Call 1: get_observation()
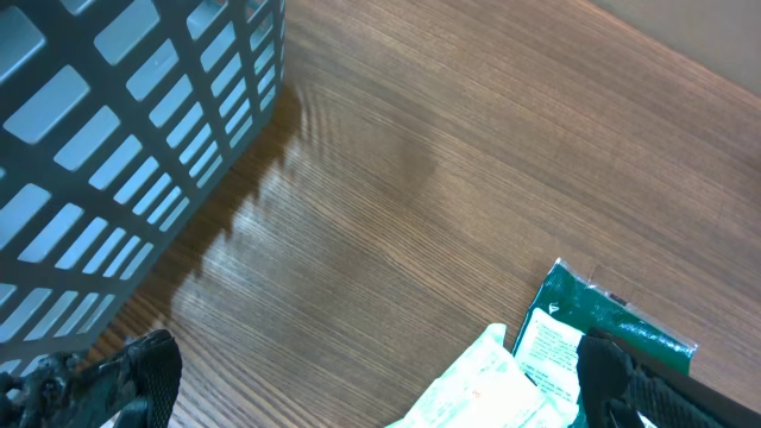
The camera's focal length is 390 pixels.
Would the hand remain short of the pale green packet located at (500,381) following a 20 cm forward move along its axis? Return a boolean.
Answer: false
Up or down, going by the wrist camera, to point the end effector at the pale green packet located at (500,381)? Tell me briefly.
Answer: Looks like down.
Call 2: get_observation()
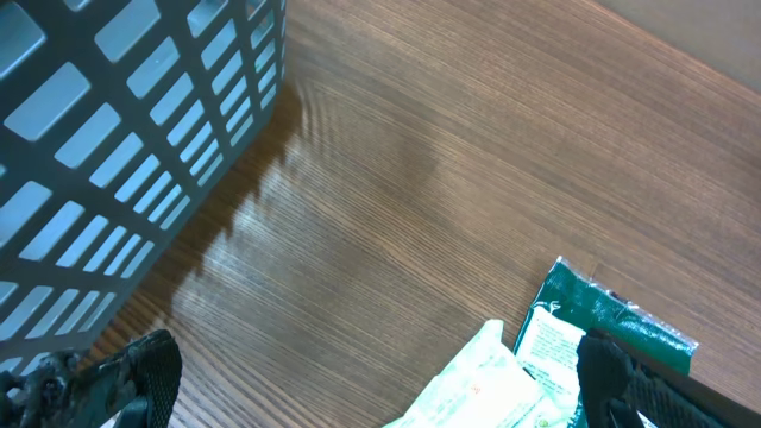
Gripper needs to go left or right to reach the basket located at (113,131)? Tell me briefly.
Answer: Looks like left.
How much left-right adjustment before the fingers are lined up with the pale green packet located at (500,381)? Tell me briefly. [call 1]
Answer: 8.6 cm to the right, roughly.
